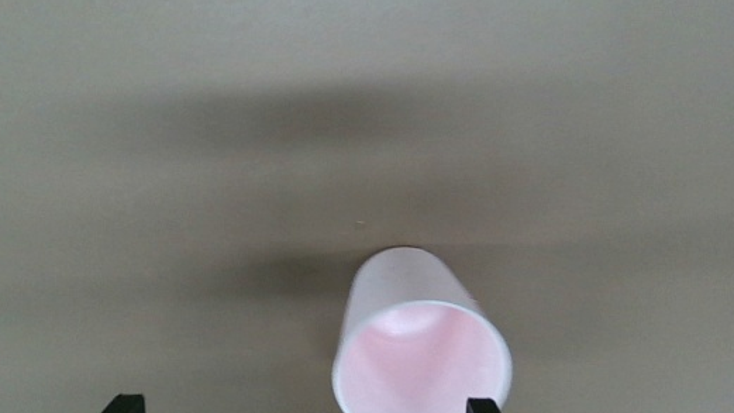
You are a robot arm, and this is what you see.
1. In 3D, how far are the fingertips from the cup in inches? No need to be exact.
6
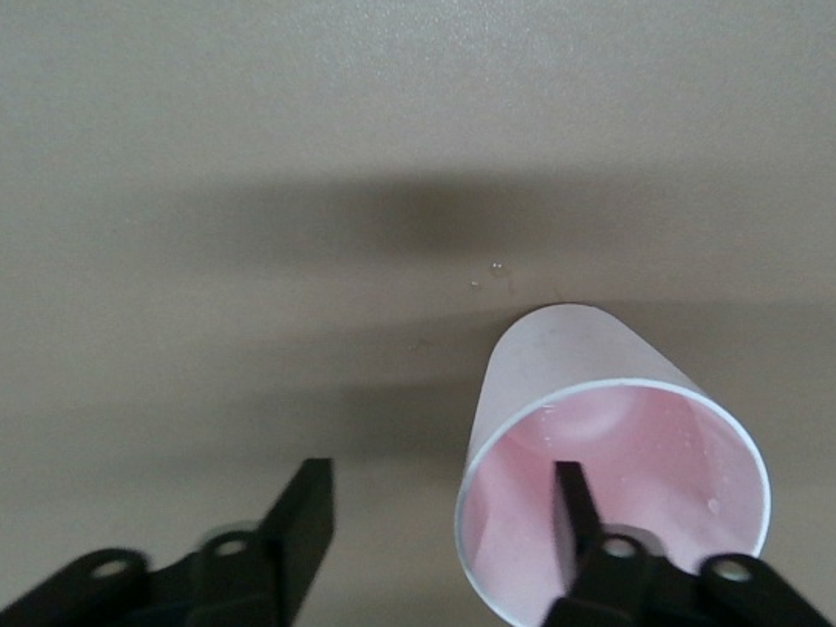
2. In 3D, how far are the fingertips from the cup in inches? No need to be exact.
2
